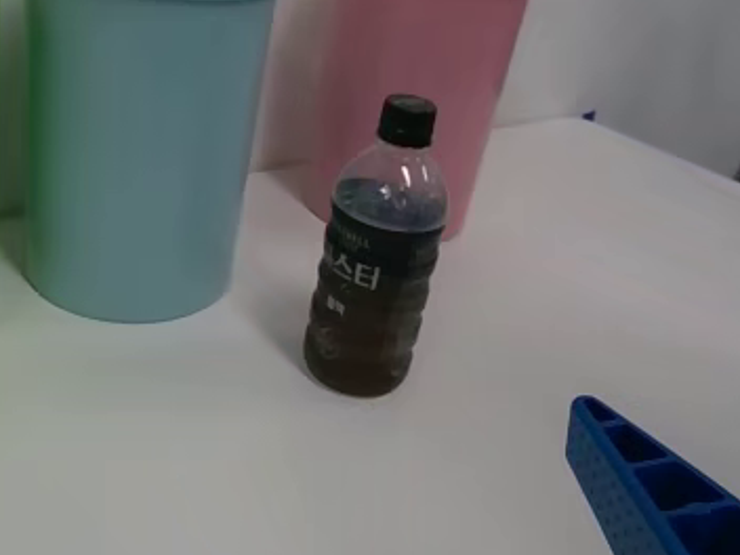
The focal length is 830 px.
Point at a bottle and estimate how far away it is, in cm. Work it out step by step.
Location: (387, 221)
Endpoints: (351, 394), (411, 95)
Apparent span = √((411 − 351)² + (394 − 95)²) = 305 px
Physical span ≈ 17.4 cm
Distance = focal length × physical span / apparent span = 830 × 17.4 / 305 = 47.4 cm
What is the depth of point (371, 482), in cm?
42.0
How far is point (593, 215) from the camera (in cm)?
76.4
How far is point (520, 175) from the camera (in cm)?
83.4
